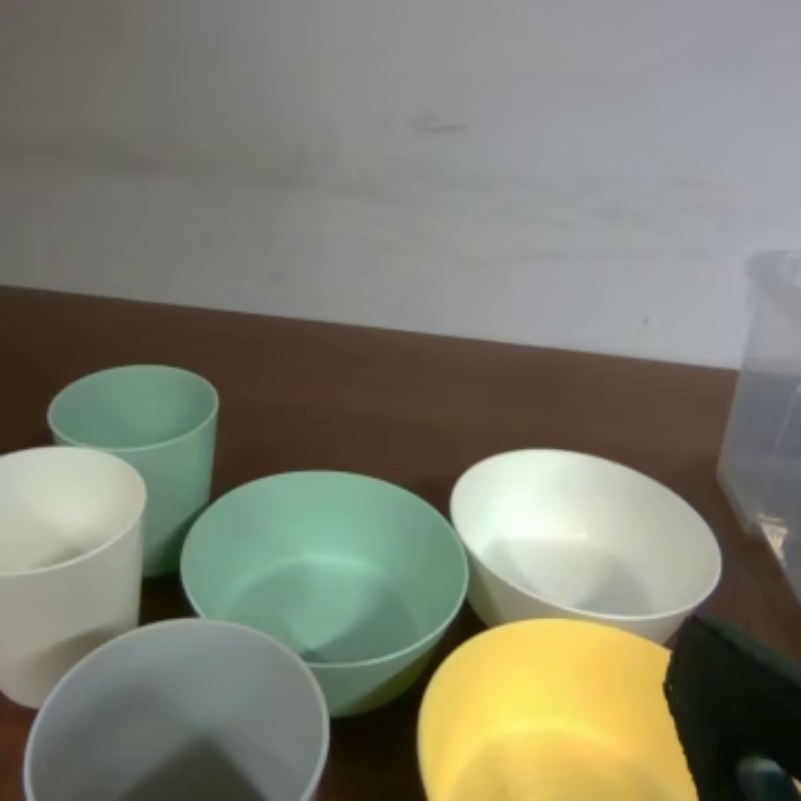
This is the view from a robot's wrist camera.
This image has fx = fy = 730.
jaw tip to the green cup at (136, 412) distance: 0.30 metres
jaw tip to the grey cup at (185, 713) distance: 0.16 metres
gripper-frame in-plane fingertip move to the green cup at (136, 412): 0.10 metres left / 0.10 metres down
